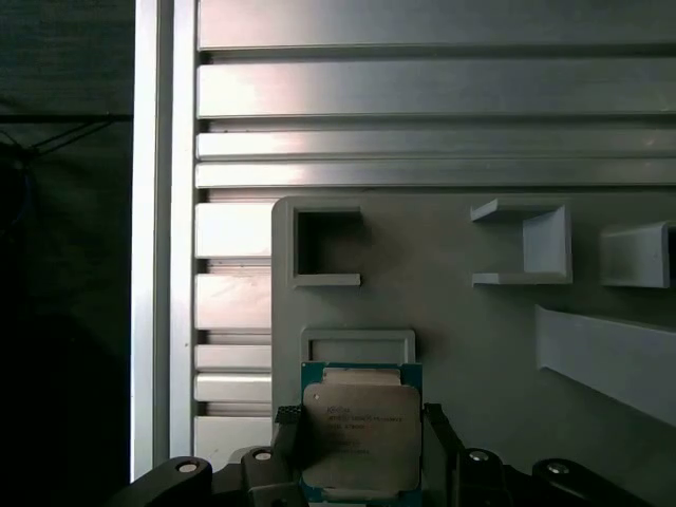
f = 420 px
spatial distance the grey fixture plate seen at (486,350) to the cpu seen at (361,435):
10.2 cm
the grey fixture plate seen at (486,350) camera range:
22.2 cm
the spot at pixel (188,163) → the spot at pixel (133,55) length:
112.4 cm
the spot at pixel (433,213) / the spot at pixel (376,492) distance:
13.8 cm
